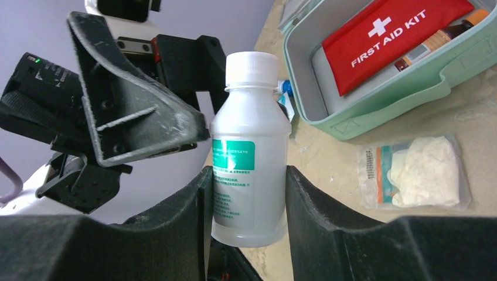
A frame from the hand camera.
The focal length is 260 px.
the blue-printed packet located at (441, 191) - width: 8 centimeters
